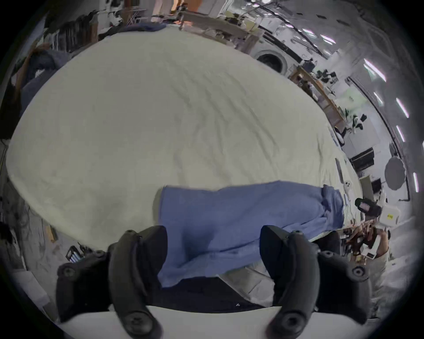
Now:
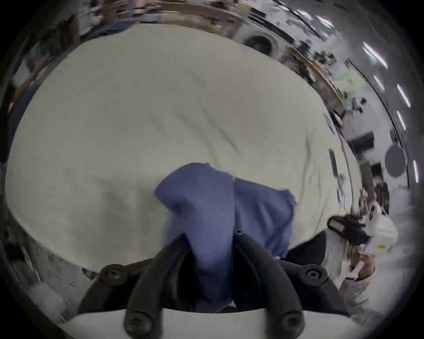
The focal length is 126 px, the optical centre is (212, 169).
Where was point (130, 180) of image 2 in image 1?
[194, 150]
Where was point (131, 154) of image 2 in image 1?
[194, 128]
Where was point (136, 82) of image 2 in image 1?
[189, 76]
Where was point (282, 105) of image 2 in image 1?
[298, 116]
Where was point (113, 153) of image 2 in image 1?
[175, 124]
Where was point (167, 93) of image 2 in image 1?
[218, 90]
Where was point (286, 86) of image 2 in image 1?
[298, 101]
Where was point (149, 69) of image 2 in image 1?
[197, 68]
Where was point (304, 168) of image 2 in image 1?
[319, 168]
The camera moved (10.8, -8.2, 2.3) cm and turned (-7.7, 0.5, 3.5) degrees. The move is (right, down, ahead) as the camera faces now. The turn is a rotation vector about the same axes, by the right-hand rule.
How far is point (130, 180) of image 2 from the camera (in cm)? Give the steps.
Match in image 1: (194, 150)
Lens distortion: too large to triangulate
Depth ≈ 19.3 cm
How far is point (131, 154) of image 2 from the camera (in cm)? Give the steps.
Match in image 1: (194, 128)
Lens distortion: too large to triangulate
Depth ≈ 20.4 cm
